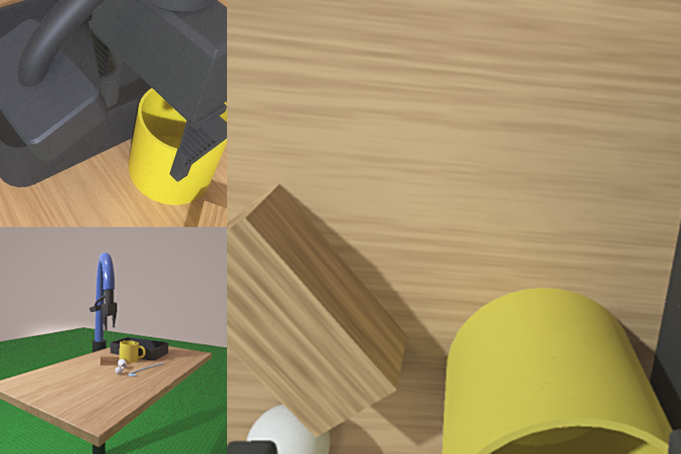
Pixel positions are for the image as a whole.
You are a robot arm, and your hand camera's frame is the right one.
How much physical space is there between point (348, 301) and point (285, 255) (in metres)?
0.04

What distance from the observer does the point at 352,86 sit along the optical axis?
0.754ft

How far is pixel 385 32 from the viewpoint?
222 mm

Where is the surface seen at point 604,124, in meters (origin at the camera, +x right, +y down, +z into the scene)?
(0.061, -0.042, 0.233)

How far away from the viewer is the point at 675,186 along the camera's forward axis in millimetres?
242

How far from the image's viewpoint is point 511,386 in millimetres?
202

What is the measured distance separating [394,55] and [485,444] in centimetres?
14.6

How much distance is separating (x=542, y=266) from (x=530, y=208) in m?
0.03

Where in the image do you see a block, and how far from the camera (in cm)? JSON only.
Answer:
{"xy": [291, 312], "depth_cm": 22.1}

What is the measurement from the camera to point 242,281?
216 millimetres

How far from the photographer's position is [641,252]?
253 millimetres

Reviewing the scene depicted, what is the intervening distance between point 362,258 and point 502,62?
0.337ft

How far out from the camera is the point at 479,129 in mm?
235

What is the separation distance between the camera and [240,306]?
22.0 cm

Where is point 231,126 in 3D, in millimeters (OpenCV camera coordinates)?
(-89, -40, 237)
